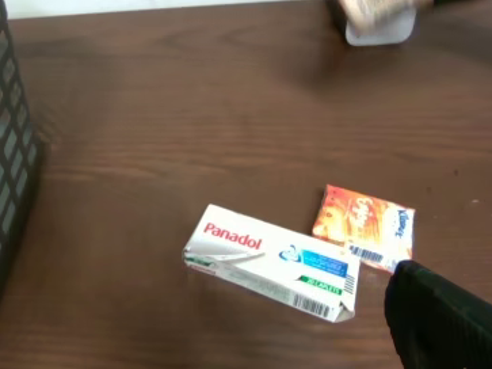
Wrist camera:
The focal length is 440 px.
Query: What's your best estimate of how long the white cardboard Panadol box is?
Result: I'd say 4.9 inches.
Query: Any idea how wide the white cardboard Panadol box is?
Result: roughly 2.1 inches
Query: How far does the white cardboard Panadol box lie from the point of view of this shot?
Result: Estimated at 12.9 inches.
